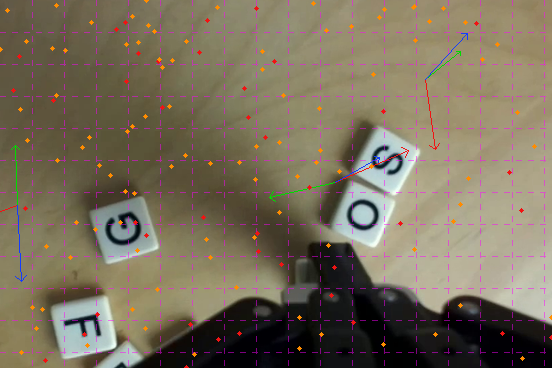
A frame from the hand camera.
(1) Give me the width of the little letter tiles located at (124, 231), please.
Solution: Approximately 19 mm.
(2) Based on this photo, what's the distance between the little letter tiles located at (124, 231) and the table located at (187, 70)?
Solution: It's about 58 mm.
